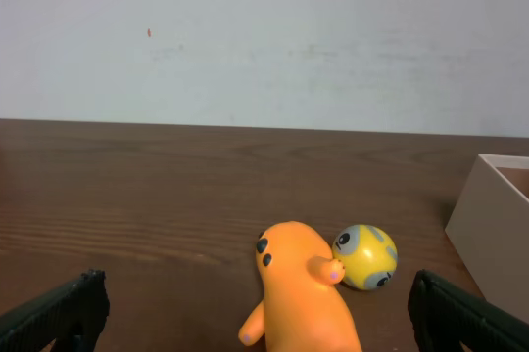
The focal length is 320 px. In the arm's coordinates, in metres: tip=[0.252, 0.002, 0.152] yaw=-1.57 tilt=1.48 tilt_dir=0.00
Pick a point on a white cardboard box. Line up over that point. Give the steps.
White cardboard box: pixel (504, 226)
Spot straight below the gripper: below the picture
Gap right in the picture ≈ 0.226 m
Gap up in the picture ≈ 0.153 m
Picture right, in the arm's axes = (cos(yaw), sin(yaw)) = (cos(-1.57), sin(-1.57)) = (0.001, -1.000)
Picture up, in the arm's axes = (-sin(yaw), cos(yaw)) = (1.000, 0.001)
Move = gap right × picture right + gap up × picture up = 0.226 × (0.001, -1.000) + 0.153 × (1.000, 0.001) = (0.153, -0.226) m
New position = tip + move = (0.252, 0.002) + (0.153, -0.226) = (0.405, -0.224) m
Distance to move = √(0.153² + (-0.226)²) = 0.273 m
Lined up to begin with (within 0.02 m)? 0.273 ≥ 0.02, so no
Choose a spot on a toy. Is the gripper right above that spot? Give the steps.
Toy: pixel (363, 247)
Spot straight below the gripper: below the picture
Gap right in the picture ≈ 0.102 m
Gap up in the picture ≈ 0.144 m
Picture right, in the arm's axes = (cos(yaw), sin(yaw)) = (cos(-1.57), sin(-1.57)) = (0.001, -1.000)
Picture up, in the arm's axes = (-sin(yaw), cos(yaw)) = (1.000, 0.001)
Move = gap right × picture right + gap up × picture up = 0.102 × (0.001, -1.000) + 0.144 × (1.000, 0.001) = (0.144, -0.102) m
New position = tip + move = (0.252, 0.002) + (0.144, -0.102) = (0.396, -0.100) m
Distance to move = √(0.144² + (-0.102)²) = 0.176 m
Lined up (within 0.02 m)? 0.176 ≥ 0.02, so no
